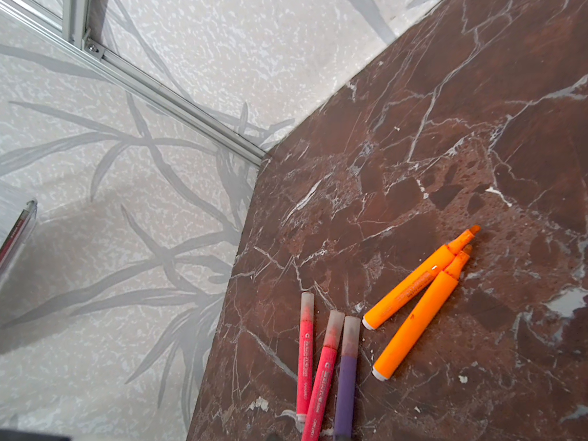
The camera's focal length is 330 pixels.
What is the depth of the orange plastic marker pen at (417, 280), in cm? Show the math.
Actual size ≈ 12.2 cm
Endpoints: (365, 327), (478, 226)
Apparent size = √((478 − 365)² + (327 − 226)²) = 152 px
Distance from the camera = focal length × actual size / apparent size = 330 × 12.2 / 152 = 26.5 cm
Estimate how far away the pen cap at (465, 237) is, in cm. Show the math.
Actual size ≈ 2.7 cm
Endpoints: (450, 250), (479, 227)
Apparent size = √((479 − 450)² + (250 − 227)²) = 37 px
Distance from the camera = focal length × actual size / apparent size = 330 × 2.7 / 37 = 24.1 cm
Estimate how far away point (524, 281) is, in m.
0.22
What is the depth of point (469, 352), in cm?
23.1
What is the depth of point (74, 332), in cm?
55.0
